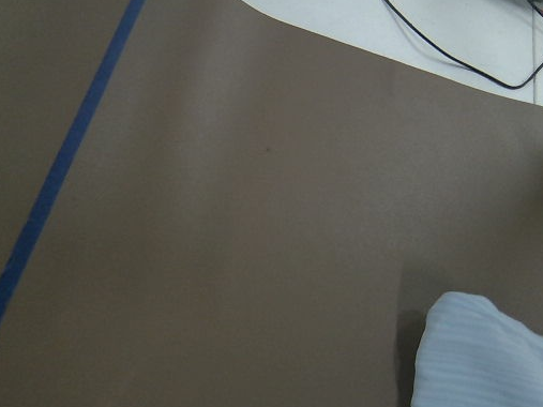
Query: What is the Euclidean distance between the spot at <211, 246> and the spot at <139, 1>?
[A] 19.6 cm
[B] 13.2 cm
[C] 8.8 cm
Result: [A]
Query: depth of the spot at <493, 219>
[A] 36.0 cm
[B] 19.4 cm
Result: [A]
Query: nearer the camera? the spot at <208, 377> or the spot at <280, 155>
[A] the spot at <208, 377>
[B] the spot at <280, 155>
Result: [A]
